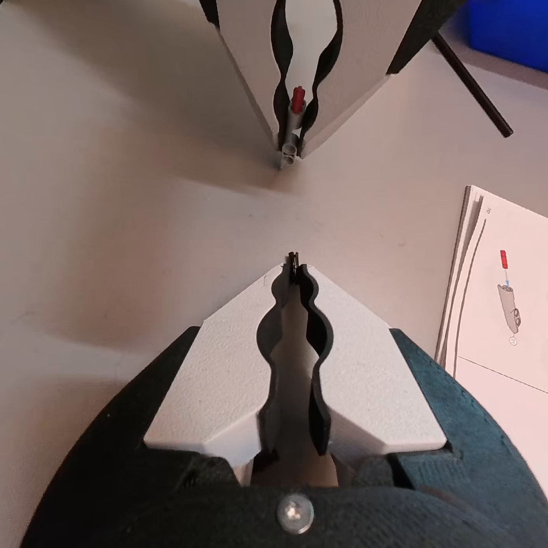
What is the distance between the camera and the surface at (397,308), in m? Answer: The camera is 0.155 m from the surface at (397,308).
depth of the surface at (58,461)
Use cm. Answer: It's roughly 12.0 cm from the lens.
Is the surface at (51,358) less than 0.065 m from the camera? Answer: no
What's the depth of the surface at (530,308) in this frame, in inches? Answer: The depth is 6.4 in.
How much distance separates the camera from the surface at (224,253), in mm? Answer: That's 156 mm.
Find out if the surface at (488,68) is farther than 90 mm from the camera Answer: yes
